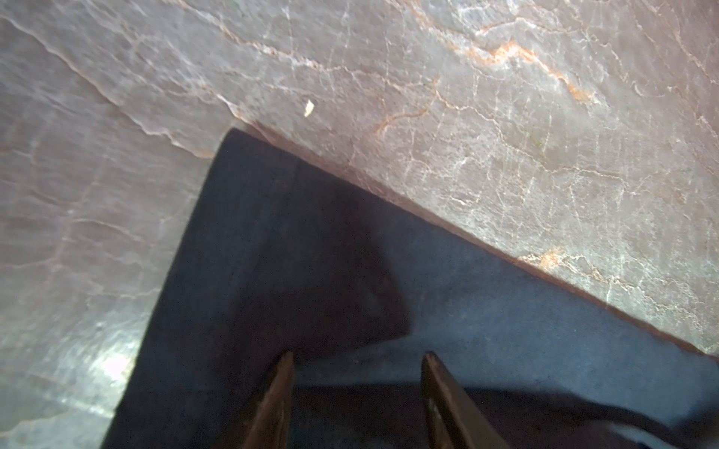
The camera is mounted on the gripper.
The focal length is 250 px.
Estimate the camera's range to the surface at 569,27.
157 mm
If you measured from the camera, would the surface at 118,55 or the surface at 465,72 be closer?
the surface at 118,55
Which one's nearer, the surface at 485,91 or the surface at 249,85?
the surface at 249,85
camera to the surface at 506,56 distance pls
140 mm
